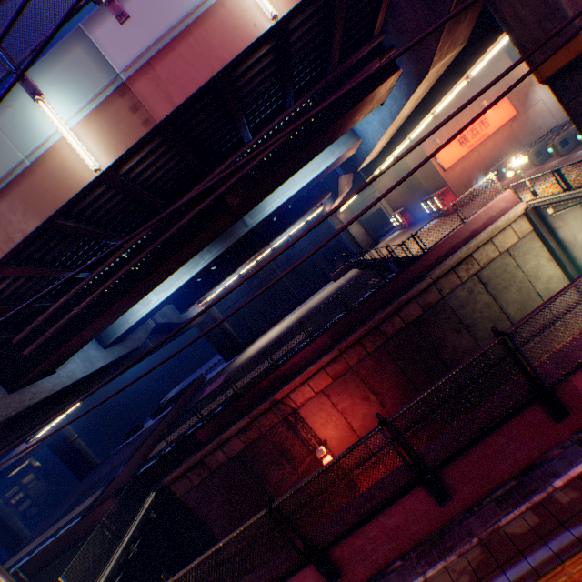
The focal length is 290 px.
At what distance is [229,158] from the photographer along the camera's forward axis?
948cm

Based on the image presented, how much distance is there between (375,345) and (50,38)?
15218mm

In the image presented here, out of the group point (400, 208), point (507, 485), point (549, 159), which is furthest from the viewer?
point (400, 208)

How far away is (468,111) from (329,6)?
20.4m

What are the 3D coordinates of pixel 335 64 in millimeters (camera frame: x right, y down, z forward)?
(1375, -7072, 9070)

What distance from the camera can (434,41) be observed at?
786 centimetres

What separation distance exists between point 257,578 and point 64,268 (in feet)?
31.0

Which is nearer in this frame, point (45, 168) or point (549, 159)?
point (45, 168)

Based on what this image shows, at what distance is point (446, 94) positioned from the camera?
10.5 meters

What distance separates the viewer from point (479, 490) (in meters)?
4.88

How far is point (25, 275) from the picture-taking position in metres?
7.74

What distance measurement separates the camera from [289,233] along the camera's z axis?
107ft

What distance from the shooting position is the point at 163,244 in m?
10.1

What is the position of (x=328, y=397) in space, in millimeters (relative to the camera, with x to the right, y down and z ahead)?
(2043, 5783, 15750)

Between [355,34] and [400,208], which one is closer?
[355,34]

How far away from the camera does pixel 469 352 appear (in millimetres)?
15516

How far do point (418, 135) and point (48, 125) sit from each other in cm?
2340

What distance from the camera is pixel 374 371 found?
51.2 feet

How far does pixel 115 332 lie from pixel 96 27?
13.6 meters

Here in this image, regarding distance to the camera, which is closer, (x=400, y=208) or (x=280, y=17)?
(x=280, y=17)

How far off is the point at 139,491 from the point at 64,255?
44.8ft

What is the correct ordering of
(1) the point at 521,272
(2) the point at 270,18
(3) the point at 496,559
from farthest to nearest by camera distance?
(1) the point at 521,272 > (2) the point at 270,18 > (3) the point at 496,559

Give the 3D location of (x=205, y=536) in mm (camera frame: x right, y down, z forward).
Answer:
(-4868, 13934, 16484)
